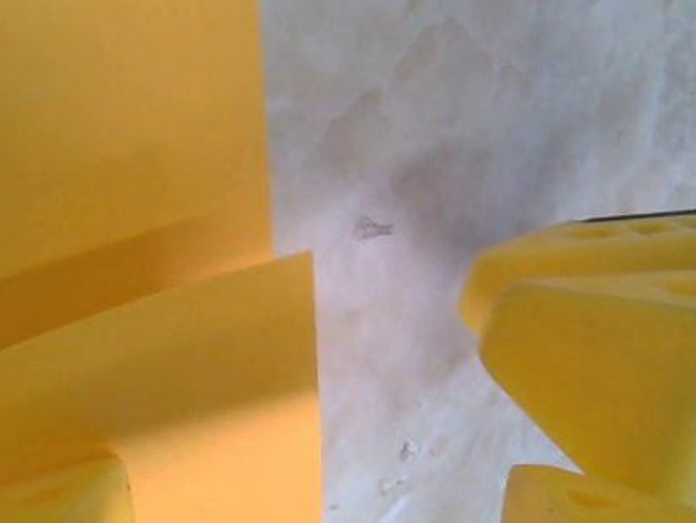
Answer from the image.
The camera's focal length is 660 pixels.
Q1. Where along the depth axis is the point at 81,63, counting from the camera?
A1. It's about 9.3 cm away.

Q2. how far is the point at 101,111 from the point at 142,458 in real life
A2. Straight line: 5.8 cm.

Q3. Is the point at 142,458 more distant from the camera than 20 cm?
A3. no

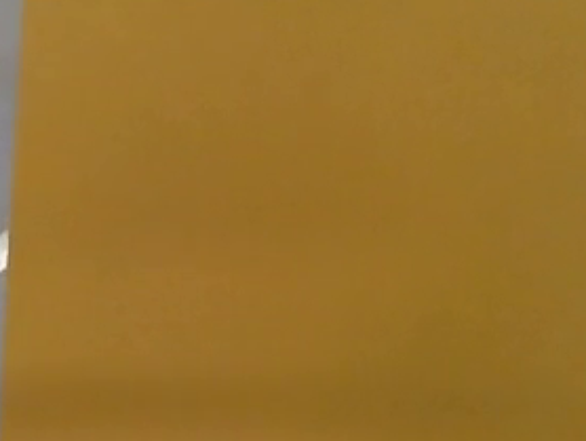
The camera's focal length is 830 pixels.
Q4. Where along the depth axis is the point at 13,199, counting from the camera?
A4. It's about 9.2 cm away.

Q5. how far is the point at 173,359 from the point at 13,199 in real life
A5. Straight line: 2.6 cm.

Q6. Is the point at 243,256 more distant from the camera than 4 cm?
A6. yes

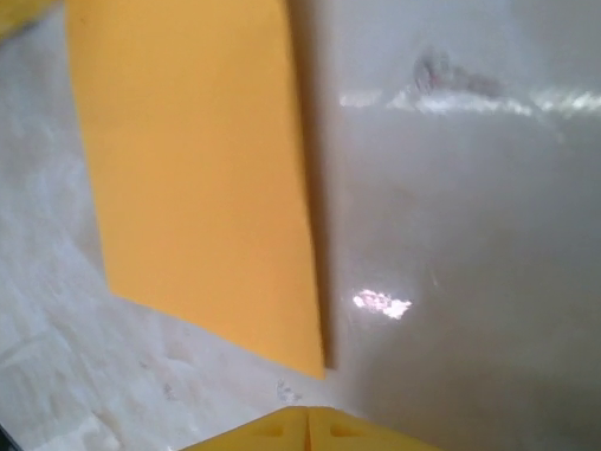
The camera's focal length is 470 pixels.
Q7. Where along the depth axis is the point at 414,82, counting from the camera?
A7. It's about 7.2 cm away.

Q8. how far is the point at 458,38 from the point at 414,82 in real life
A8. Straight line: 0.9 cm.

Q9. Is the point at 385,123 more distant from the camera than 3.2 cm?
A9. yes

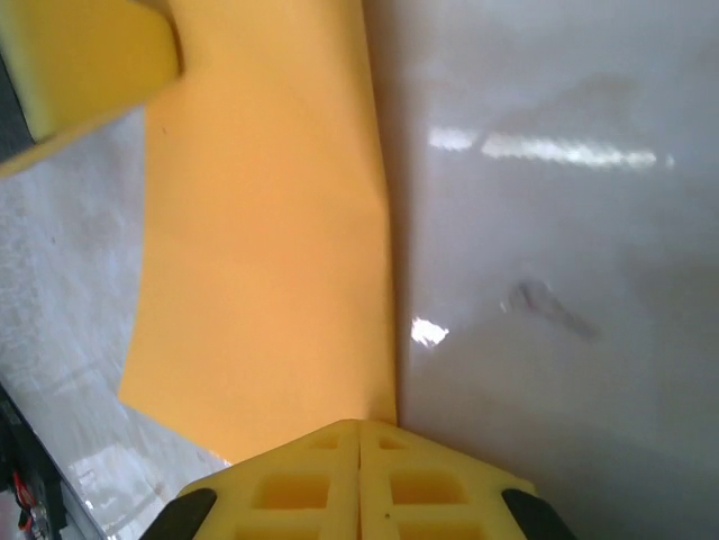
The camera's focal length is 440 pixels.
Q10. Where along the depth axis is the point at 530,465, counting from the camera?
A10. It's about 6.9 cm away.

Q11. how far is the point at 311,246 from the point at 274,242 in real life
A11. Straight line: 1.1 cm.

Q12. Is the point at 446,444 more distant from the camera than 10 cm?
A12. no

